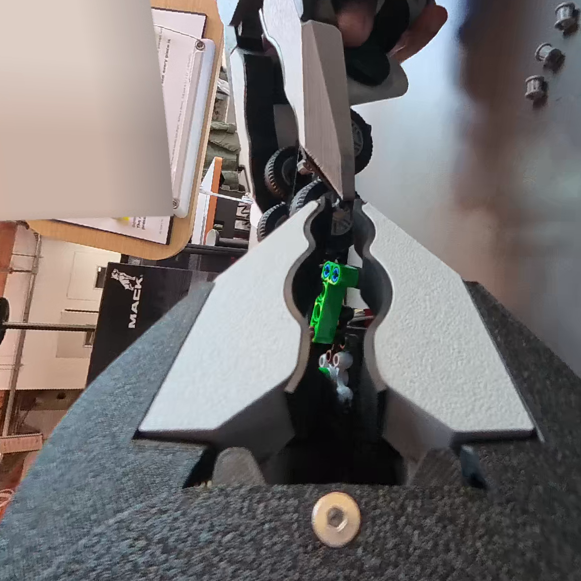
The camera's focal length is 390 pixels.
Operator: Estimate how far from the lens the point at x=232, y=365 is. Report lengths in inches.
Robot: 3.1 inches
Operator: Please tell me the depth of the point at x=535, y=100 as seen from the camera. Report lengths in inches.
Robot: 6.0 inches
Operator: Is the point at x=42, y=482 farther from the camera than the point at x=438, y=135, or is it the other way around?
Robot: The point at x=438, y=135
